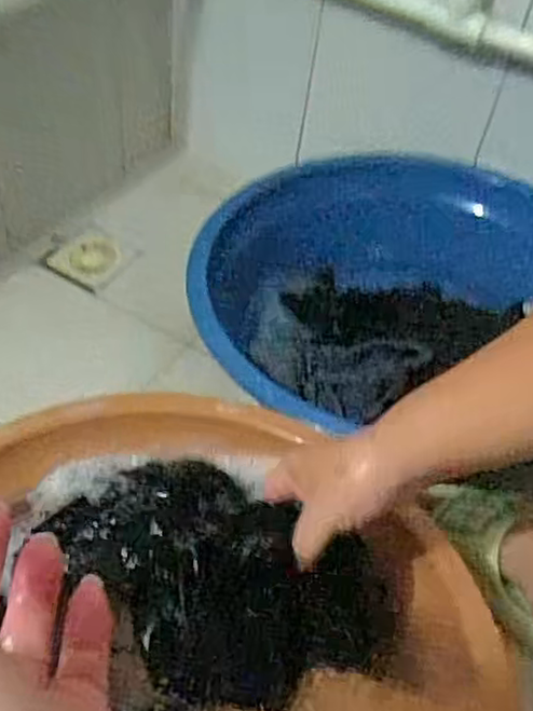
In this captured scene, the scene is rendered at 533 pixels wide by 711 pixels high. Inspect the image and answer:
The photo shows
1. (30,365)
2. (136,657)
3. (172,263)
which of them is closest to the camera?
(136,657)

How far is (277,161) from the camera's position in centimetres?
120.7

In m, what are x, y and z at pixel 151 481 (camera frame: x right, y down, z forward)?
(-0.103, 0.113, 0.659)

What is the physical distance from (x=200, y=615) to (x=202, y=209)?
2.664ft

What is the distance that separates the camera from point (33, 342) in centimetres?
93.6

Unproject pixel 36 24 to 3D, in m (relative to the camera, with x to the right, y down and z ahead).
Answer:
(-0.302, -0.431, 0.983)

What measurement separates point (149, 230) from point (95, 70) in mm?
278

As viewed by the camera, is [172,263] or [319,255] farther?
[172,263]

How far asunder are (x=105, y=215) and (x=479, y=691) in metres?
0.926

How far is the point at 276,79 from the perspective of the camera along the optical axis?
3.596 ft

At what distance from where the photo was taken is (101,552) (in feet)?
1.981

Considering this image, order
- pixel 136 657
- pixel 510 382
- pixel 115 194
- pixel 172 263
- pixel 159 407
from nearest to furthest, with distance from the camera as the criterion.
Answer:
pixel 510 382 < pixel 136 657 < pixel 159 407 < pixel 172 263 < pixel 115 194

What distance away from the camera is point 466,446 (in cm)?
42.4

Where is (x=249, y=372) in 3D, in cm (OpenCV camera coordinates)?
(-1.8, 1.8, 74.4)

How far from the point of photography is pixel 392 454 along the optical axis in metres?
0.445

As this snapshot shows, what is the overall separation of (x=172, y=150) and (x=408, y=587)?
2.640 feet

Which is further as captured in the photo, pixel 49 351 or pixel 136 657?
pixel 49 351

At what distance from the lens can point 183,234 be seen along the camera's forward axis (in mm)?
1260

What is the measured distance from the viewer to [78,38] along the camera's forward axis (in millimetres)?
1012

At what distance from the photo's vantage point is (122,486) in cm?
65.4

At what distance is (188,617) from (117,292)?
0.544 m

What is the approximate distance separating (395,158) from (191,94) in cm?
31.8

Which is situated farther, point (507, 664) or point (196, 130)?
point (196, 130)
